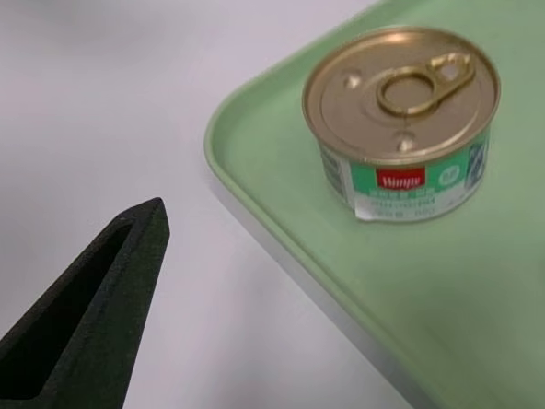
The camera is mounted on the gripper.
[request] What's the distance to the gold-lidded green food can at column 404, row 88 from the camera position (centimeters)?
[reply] 20.4 cm
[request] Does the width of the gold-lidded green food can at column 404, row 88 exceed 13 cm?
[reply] No
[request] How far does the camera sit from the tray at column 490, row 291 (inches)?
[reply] 7.6 in
